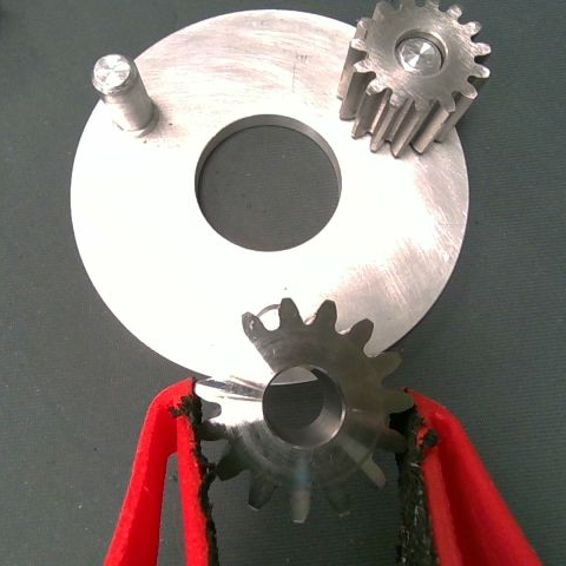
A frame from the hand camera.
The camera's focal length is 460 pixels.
**Question:** how far is the bare pin near (123,94) from the shiny carrier disc near (145,258) in real life
No need to be exact.
**Answer:** ~5 cm

